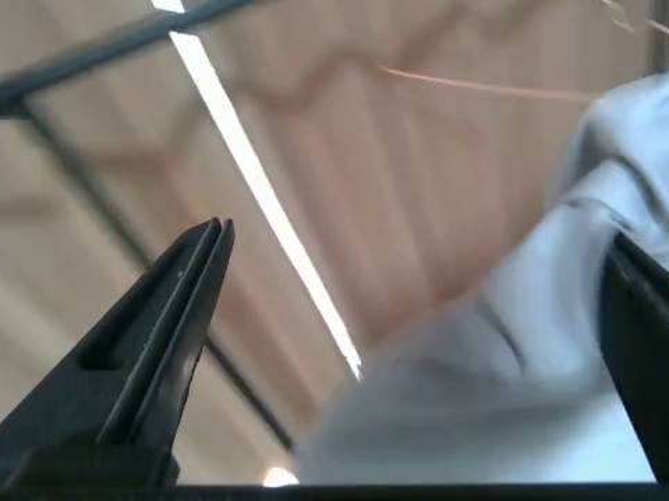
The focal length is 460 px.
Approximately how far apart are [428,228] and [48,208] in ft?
2.039

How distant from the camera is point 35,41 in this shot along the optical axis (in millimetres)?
547

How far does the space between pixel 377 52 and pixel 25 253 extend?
58.5 cm

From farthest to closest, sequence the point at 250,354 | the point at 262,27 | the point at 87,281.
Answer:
the point at 250,354
the point at 87,281
the point at 262,27

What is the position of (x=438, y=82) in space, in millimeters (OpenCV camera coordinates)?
(162, -265, 712)

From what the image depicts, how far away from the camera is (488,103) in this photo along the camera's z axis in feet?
2.479

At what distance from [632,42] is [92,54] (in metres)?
0.829

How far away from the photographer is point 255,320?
0.905 m

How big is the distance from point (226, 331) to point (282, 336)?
4.88 inches

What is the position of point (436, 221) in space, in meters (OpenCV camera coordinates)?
(0.192, -0.054, 0.862)

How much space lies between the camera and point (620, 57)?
2.527 feet

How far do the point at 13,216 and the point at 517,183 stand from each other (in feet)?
2.734

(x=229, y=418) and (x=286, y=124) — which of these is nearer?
(x=286, y=124)

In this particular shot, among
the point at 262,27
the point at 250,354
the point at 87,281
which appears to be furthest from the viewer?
the point at 250,354

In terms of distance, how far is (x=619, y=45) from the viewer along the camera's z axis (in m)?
0.755

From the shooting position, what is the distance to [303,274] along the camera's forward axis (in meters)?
0.818

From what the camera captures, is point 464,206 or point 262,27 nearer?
point 262,27

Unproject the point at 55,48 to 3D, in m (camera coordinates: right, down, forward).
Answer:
(-0.337, -0.245, 0.564)

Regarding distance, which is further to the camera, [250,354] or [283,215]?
[250,354]

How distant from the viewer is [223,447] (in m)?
1.061

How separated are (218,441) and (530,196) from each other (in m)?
0.864

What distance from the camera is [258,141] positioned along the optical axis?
2.154ft

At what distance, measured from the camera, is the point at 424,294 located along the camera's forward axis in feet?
3.106
